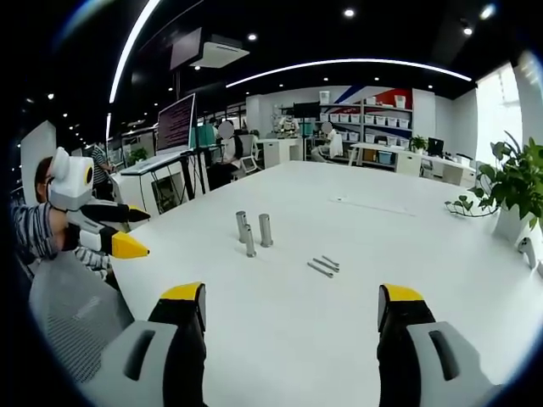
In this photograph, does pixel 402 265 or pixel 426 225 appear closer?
pixel 402 265

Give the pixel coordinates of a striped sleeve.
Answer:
(35, 233)

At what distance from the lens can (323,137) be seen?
4.72m

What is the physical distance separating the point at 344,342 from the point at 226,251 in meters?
0.27

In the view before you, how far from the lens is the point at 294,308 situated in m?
0.21

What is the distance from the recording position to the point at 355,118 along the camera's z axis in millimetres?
4479

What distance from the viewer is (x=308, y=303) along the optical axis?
0.728 feet

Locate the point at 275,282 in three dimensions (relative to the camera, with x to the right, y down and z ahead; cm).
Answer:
(-1.1, 11.7, 26.1)

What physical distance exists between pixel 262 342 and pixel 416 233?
1.334ft

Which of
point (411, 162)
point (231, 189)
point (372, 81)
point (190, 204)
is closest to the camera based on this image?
point (190, 204)

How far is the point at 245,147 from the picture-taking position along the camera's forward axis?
8.866 feet

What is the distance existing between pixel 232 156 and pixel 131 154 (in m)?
1.65

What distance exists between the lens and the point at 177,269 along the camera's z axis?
280 millimetres

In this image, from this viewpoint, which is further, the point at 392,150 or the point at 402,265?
the point at 392,150

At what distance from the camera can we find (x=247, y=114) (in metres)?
5.74

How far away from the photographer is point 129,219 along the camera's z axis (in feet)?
0.65

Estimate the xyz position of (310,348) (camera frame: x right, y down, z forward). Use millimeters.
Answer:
(33, 162, 158)

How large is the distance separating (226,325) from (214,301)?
47 millimetres
